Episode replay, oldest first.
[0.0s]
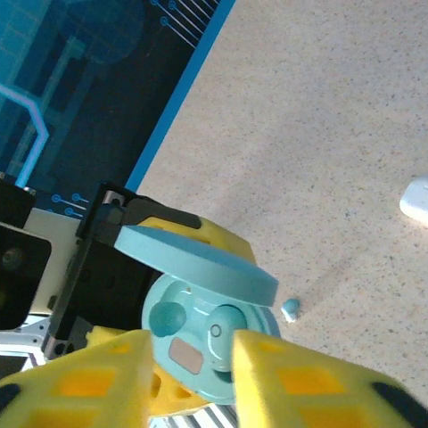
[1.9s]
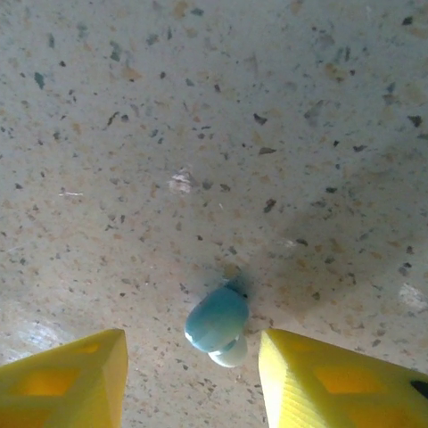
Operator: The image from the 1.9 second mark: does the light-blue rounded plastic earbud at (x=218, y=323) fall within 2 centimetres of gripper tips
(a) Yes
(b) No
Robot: a
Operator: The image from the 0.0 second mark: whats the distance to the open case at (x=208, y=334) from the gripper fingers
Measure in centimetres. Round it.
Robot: 3 centimetres
